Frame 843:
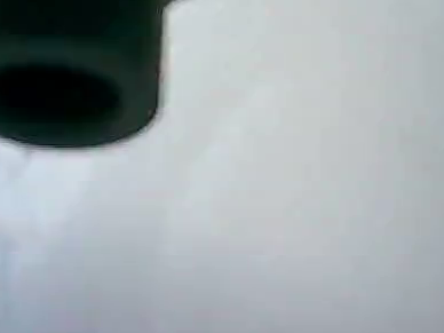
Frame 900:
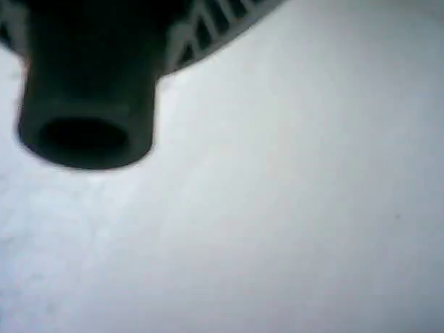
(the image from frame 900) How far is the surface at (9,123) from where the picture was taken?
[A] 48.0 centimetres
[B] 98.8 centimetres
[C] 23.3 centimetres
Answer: [C]
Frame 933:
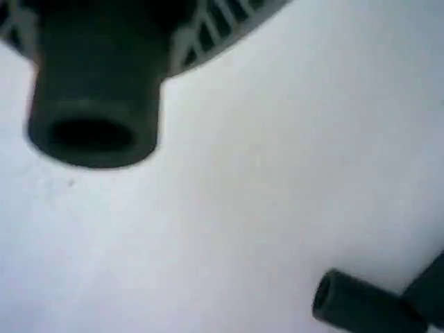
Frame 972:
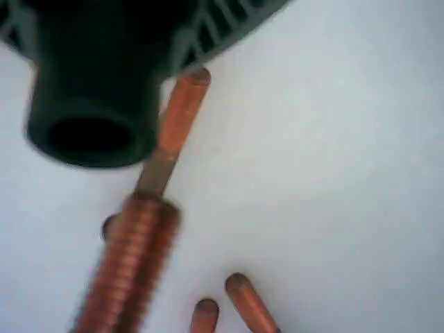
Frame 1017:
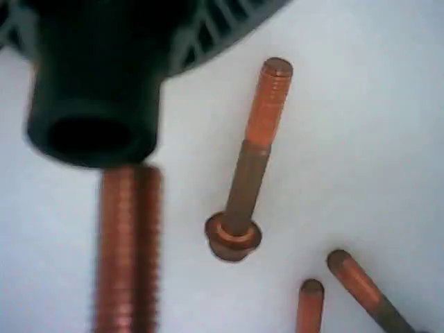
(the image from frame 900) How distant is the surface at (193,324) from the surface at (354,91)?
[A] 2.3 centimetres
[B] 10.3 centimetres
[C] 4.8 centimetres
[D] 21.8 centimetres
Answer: [D]
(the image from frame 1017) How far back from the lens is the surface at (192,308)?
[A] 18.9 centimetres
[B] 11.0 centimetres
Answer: [A]
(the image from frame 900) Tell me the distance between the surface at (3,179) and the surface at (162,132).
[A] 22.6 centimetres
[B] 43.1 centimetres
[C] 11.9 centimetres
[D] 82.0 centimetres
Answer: [C]
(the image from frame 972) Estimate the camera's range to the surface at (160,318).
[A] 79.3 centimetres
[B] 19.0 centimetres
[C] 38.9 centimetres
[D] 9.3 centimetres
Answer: [B]
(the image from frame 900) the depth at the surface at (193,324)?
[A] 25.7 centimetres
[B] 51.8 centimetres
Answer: [A]
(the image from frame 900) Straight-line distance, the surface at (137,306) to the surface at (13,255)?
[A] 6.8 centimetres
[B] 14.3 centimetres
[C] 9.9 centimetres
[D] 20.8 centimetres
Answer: [C]
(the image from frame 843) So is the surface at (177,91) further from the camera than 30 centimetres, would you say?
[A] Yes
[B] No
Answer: [B]
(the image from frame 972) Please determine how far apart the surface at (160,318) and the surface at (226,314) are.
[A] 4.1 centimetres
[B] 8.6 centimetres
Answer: [A]
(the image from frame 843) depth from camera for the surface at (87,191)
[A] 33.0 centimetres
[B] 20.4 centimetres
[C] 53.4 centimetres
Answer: [B]
